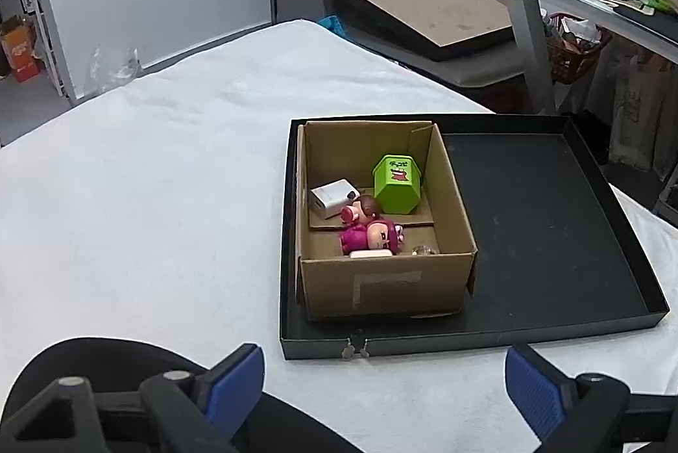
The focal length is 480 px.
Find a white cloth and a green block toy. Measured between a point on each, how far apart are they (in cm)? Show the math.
White cloth: at (119, 207), depth ≈ 56.1 cm
Green block toy: at (396, 185), depth ≈ 52.4 cm
Offset across the image ≈ 35.9 cm
Depth offset = 56.1 - 52.4 = 3.7 cm
Straight-line distance = √(offset across the image² + depth offset²) = √(35.9² + 3.7²) = 36.1 cm
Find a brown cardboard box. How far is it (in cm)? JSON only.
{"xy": [385, 284], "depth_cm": 42.5}
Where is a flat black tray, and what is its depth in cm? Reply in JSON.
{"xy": [528, 220], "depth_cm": 57.6}
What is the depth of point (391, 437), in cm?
38.9
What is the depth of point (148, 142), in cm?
66.1
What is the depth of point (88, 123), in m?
0.70
